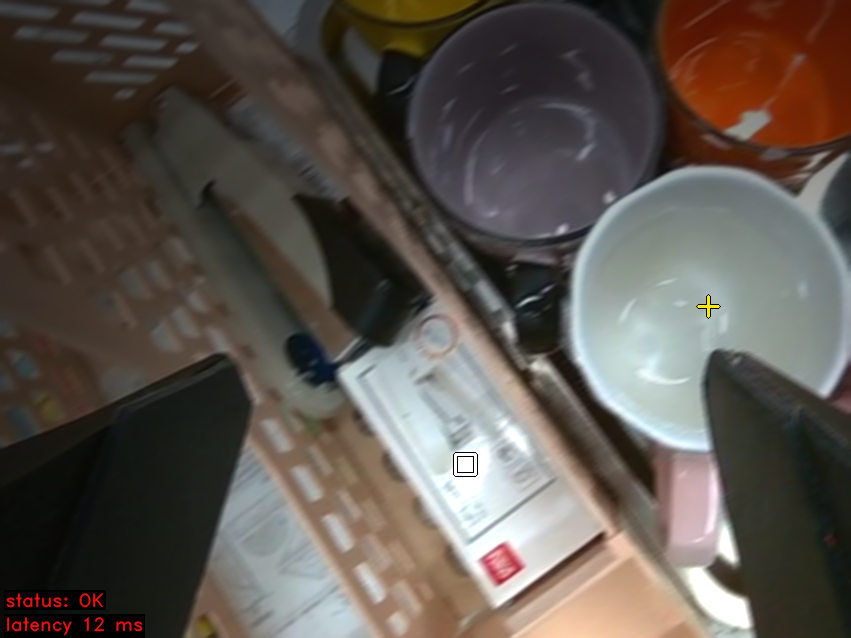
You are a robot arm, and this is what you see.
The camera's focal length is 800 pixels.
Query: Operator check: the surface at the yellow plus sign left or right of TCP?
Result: right
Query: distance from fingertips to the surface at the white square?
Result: 0.163 m
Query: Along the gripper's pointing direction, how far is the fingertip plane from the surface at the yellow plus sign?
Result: 0.079 m
